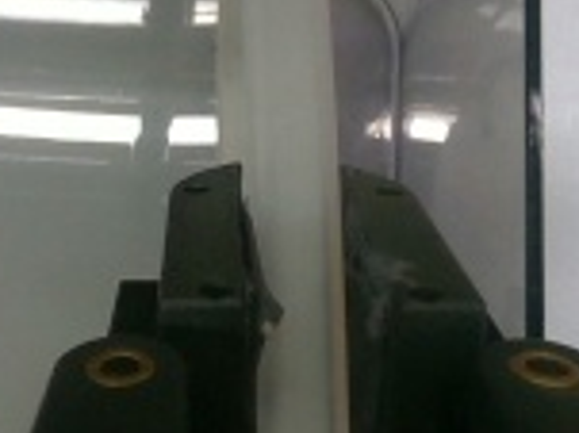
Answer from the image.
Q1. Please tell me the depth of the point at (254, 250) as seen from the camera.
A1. 87 mm

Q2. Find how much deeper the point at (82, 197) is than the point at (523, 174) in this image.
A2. 97 mm

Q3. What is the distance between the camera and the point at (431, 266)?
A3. 84 mm

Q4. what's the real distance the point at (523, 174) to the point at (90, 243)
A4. 116 mm

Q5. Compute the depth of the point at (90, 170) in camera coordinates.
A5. 180 mm

